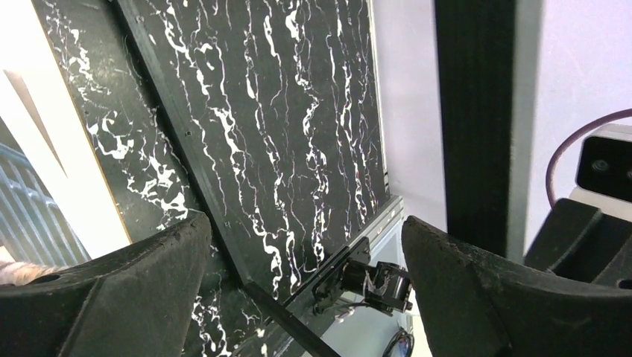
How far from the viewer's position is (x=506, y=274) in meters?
0.08

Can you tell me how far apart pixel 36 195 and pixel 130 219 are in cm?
8.1

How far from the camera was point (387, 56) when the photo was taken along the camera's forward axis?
2.357ft

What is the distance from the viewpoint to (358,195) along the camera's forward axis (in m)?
0.68

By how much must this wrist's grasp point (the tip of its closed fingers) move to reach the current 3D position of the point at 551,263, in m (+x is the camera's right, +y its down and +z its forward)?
(0.141, 0.029, 0.032)

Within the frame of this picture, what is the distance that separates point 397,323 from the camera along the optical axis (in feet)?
3.10

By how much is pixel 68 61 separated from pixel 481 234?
1.089 ft

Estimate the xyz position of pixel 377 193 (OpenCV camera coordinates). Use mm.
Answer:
(157, 26, 751)

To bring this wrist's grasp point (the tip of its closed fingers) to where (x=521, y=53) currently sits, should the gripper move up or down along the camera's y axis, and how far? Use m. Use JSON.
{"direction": "up", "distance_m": 0.050}

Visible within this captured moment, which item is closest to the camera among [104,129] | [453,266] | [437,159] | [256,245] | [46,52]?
[453,266]

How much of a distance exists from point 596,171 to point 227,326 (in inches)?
17.08

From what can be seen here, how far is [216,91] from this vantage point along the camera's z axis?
0.39 metres

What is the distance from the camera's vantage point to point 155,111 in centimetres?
33.4

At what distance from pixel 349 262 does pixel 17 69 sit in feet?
1.87

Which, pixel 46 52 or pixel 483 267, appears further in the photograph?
pixel 46 52

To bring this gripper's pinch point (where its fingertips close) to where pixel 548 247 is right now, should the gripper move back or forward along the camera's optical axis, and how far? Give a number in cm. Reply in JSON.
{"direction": "forward", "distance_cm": 4.0}

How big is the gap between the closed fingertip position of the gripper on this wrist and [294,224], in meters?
0.39

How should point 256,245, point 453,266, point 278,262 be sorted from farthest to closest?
point 278,262 → point 256,245 → point 453,266

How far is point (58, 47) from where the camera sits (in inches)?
10.41

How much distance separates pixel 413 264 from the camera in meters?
0.13

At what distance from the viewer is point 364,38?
2.076ft

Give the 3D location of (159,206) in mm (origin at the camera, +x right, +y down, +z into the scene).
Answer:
(-164, 27, 348)

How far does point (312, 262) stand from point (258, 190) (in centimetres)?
19.8

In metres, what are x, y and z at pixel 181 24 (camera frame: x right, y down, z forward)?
(-0.139, -0.170, 0.345)

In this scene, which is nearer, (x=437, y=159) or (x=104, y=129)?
(x=104, y=129)

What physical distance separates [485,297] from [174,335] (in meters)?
0.10

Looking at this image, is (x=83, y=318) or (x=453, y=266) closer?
(x=83, y=318)
